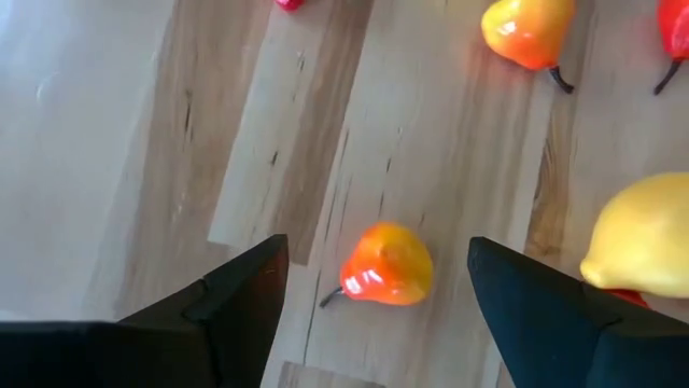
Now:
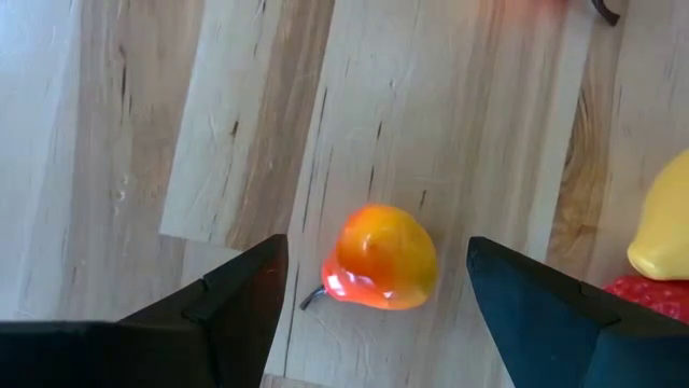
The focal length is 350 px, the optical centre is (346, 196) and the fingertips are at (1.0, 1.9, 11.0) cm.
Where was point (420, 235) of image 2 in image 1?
[420, 247]
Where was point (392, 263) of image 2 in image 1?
[399, 268]
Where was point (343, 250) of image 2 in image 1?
[360, 258]
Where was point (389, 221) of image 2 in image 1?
[396, 234]
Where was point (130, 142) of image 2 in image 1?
[189, 166]
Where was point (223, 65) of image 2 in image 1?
[267, 108]
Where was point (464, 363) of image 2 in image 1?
[454, 353]
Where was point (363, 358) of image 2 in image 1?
[370, 348]
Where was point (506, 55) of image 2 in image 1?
[488, 112]
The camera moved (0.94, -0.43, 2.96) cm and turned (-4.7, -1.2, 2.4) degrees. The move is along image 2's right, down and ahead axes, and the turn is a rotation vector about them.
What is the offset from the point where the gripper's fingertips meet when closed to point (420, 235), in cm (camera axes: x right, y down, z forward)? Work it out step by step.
Same point in image 1: (420, 247)
Lens distortion: small
Without the rotation = (420, 247) rotated by (4.7, 1.2, -2.4) degrees = (429, 215)
Disparity in y = 215 − 235 = -20 px
Pixels from centre = 215 − 196 = 19 px
Depth = (focal length × move down − pixels from centre × move ahead) ÷ disparity = (350 × (-0.43) − 19 × 2.96) ÷ (-20) = (-150.5 − 56.24) ÷ (-20) = -206.74 ÷ (-20) = 10.3 cm
Right of the camera = (x − centre x) × depth ÷ focal length = (420 − 346) × 10.3 ÷ 350 = 2.2 cm
Down from the camera = (y − centre y) × depth ÷ focal length = (235 − 196) × 10.3 ÷ 350 = 1.1 cm
From the fingertips = (right, down, depth) − fingertips = (2.2, 1.1, 10.3) − (1.0, 1.9, 11.0) = (1.2, -0.8, -0.7) cm
Would closing now pinch that exact spot? yes
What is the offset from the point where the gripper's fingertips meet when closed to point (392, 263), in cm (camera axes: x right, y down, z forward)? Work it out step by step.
Same point in image 1: (399, 268)
Lens distortion: small
Without the rotation = (399, 268) rotated by (4.7, 1.2, -2.4) degrees = (408, 236)
Disparity in y = 236 − 263 = -27 px
Pixels from centre = 236 − 196 = 40 px
Depth = (focal length × move down − pixels from centre × move ahead) ÷ disparity = (350 × (-0.43) − 40 × 2.96) ÷ (-27) = (-150.5 − 118.4) ÷ (-27) = -268.9 ÷ (-27) = 10.0 cm
Right of the camera = (x − centre x) × depth ÷ focal length = (392 − 346) × 10.0 ÷ 350 = 1.3 cm
Down from the camera = (y − centre y) × depth ÷ focal length = (263 − 196) × 10.0 ÷ 350 = 1.9 cm
From the fingertips = (right, down, depth) − fingertips = (1.3, 1.9, 10.0) − (1.0, 1.9, 11.0) = (0.3, 0.0, -1.0) cm
Would closing now pinch that exact spot? yes
